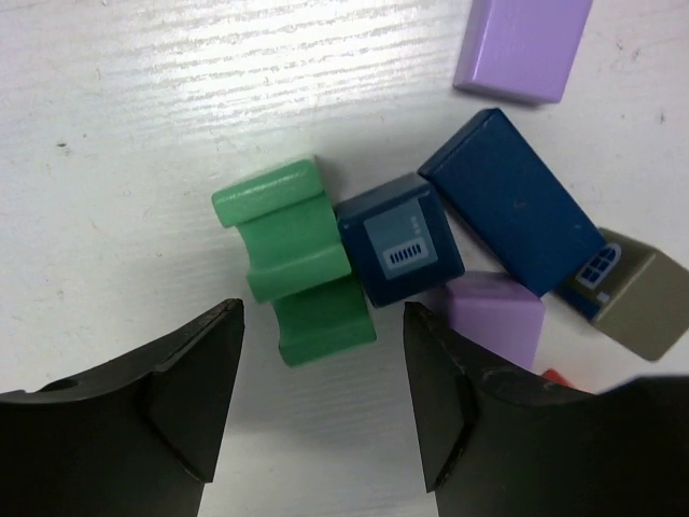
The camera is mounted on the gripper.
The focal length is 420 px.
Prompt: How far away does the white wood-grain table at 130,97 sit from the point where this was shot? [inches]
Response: 5.3in

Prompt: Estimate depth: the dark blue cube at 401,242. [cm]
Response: 12.0cm

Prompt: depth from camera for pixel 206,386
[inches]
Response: 4.3in

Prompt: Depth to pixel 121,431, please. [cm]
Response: 6.8cm

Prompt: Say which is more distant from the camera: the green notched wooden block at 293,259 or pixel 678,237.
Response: Pixel 678,237

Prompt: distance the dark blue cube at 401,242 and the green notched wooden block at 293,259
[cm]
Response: 3.1cm

